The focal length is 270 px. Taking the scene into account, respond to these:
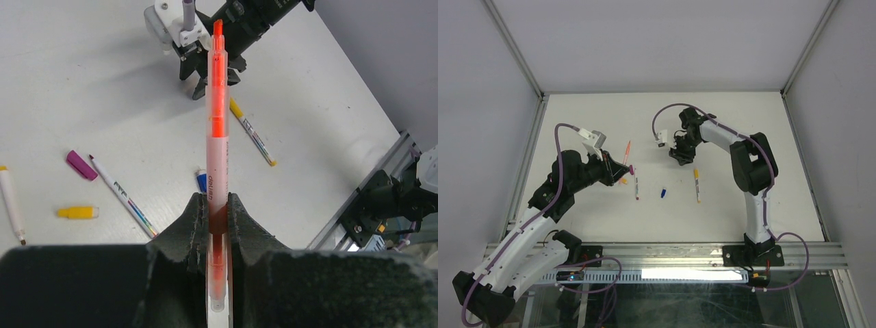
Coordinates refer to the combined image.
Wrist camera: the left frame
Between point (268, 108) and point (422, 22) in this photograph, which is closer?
point (268, 108)

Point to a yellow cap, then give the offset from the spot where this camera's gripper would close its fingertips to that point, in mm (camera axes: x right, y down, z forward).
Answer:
(78,212), offset (-158, 34, 149)

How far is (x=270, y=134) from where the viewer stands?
0.481m

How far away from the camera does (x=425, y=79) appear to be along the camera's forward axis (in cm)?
63.3

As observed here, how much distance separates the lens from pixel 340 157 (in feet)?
1.800

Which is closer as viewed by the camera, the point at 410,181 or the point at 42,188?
the point at 42,188

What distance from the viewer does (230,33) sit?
0.315m

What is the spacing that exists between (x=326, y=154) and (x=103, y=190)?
16.26 inches

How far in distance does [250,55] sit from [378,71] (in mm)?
393

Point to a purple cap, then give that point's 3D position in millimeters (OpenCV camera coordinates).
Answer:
[81, 164], at (-163, -2, 317)

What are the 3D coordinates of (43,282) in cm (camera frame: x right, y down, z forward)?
(-2.1, 1.4, 3.1)

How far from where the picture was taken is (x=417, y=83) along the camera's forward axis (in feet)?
2.120

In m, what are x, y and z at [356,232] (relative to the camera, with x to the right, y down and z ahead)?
(0.256, 0.123, 0.497)

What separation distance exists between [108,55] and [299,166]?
361 millimetres

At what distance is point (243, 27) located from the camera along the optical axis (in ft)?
1.011

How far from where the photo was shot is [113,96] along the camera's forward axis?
37.0 centimetres

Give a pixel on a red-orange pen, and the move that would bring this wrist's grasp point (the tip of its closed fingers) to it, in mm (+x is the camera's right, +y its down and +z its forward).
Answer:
(218, 129), offset (-1, -33, -36)

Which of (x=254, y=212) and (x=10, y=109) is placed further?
(x=254, y=212)

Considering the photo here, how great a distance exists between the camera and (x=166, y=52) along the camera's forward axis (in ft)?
0.900

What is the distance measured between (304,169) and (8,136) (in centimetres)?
44.1
